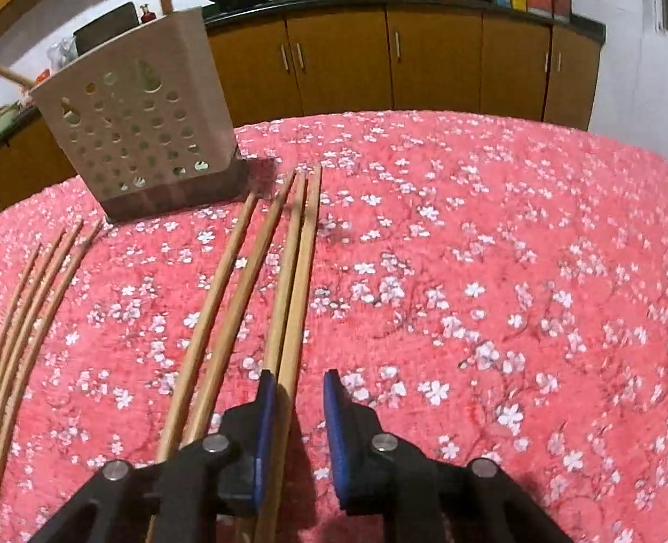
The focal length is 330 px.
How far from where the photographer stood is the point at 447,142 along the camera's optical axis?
0.882 feet

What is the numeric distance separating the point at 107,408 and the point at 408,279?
6.60 inches

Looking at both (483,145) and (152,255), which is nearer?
(152,255)

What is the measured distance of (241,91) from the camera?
3.717ft

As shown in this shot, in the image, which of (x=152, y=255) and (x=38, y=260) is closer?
(x=152, y=255)

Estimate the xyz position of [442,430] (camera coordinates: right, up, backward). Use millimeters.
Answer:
(44, -60, -112)

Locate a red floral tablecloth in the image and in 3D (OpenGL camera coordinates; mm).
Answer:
(487,272), at (83, 1, -164)

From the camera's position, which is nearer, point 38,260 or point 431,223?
point 431,223

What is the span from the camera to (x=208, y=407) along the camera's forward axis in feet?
0.406

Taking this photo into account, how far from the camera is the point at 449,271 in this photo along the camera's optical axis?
166 mm

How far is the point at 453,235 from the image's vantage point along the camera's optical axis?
18.5 cm

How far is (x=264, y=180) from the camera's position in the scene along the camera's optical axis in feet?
0.798

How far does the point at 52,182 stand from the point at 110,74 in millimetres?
1738

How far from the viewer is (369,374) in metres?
0.132

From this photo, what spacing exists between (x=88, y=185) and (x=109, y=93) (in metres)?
0.090

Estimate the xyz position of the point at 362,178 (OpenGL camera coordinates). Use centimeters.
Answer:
(2.1, 6.8, -23.3)

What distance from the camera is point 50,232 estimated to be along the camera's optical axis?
0.249 metres
